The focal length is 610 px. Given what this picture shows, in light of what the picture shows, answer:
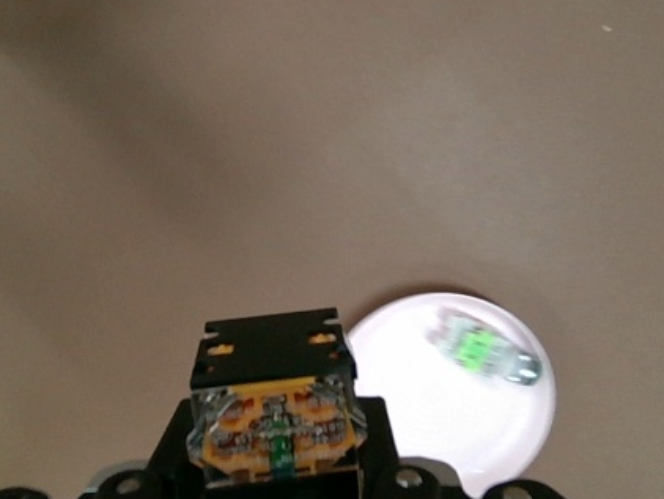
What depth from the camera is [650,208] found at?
0.49 meters

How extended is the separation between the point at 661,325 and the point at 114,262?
1.483ft

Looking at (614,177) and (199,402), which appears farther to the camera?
(614,177)

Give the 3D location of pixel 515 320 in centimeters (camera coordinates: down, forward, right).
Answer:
(5.5, 48.6, 14.4)

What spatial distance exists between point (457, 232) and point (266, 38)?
0.698ft

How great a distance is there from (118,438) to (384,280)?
0.26 metres

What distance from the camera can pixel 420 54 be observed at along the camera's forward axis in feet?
1.50

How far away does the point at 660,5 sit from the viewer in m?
0.45

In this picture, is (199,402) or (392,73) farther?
(392,73)

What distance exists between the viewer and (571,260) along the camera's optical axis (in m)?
0.50

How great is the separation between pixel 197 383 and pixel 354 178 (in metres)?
0.36

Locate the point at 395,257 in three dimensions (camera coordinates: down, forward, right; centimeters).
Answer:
(0.6, 49.4, 5.1)

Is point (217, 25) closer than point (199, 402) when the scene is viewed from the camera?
No

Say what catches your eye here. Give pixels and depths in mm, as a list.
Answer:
- orange switch (276,413): 125 mm

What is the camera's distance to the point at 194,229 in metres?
0.49

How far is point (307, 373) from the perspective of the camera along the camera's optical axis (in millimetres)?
127

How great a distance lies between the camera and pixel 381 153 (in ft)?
1.56

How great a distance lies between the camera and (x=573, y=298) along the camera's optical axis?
0.50m
